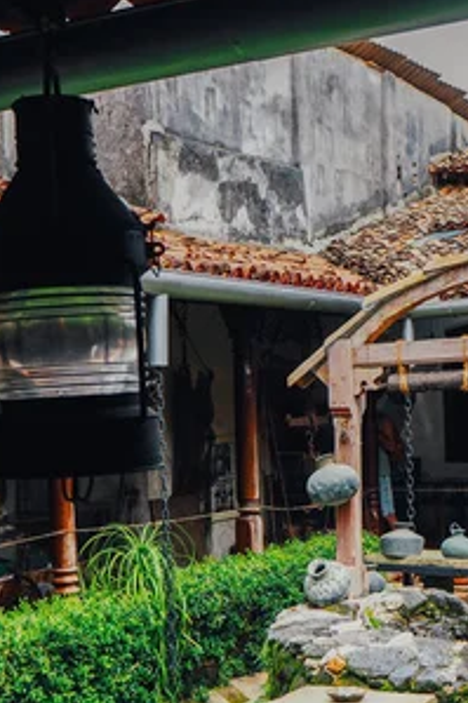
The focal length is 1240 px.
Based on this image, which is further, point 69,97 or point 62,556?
point 62,556

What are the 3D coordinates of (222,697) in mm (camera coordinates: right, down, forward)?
(-97, 2710, 9520)

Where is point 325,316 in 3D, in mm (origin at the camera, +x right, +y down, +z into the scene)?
(1136, -429, 15422)

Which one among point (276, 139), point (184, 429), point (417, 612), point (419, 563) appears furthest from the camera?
point (276, 139)

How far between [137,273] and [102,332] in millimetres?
132

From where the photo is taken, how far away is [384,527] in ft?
44.8

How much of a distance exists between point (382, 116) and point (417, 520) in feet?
21.3

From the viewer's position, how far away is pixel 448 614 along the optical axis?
28.4 feet

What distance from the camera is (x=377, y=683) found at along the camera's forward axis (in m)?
7.10

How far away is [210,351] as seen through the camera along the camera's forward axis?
13.5 m

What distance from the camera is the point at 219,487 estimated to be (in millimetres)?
13661

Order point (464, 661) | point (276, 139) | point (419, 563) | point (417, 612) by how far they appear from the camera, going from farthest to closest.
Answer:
point (276, 139)
point (419, 563)
point (417, 612)
point (464, 661)

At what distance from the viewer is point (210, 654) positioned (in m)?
9.56

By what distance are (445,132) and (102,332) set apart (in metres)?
18.3

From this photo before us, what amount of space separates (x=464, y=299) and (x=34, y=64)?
10.5 metres

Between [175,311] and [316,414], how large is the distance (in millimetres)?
2480

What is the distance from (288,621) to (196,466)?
512cm

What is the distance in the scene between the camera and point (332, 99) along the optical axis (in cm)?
1709

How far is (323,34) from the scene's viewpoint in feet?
8.04

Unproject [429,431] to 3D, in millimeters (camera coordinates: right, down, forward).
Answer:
(2441, 996, 15398)

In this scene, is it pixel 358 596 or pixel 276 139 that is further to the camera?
pixel 276 139

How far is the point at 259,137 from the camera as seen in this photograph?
1561 centimetres
